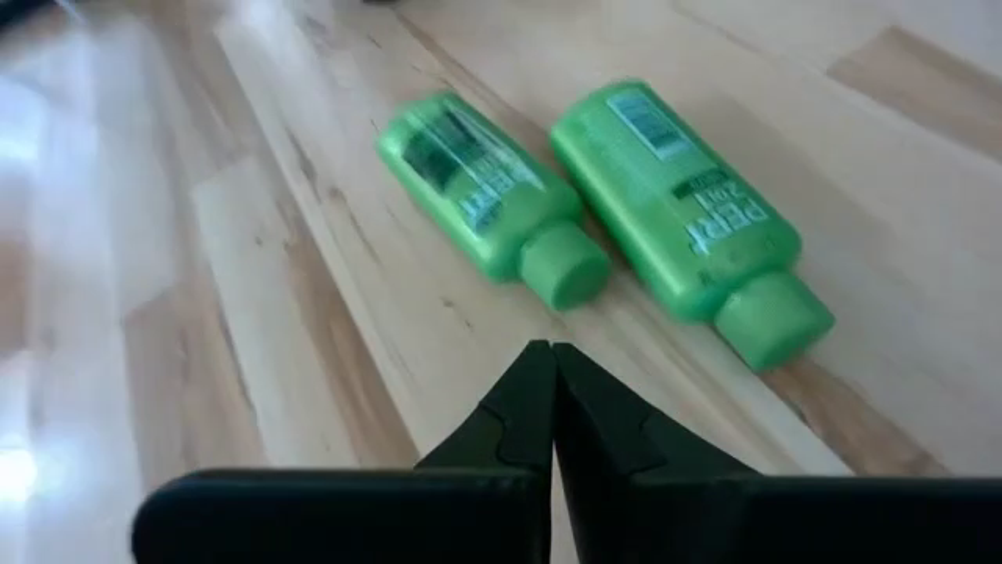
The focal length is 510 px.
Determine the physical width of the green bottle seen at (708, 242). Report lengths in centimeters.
Around 3.8 centimeters across.

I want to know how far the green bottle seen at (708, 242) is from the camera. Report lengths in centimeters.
I'd estimate 12.5 centimeters.

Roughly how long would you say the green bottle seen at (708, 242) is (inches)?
Estimated 3.8 inches.

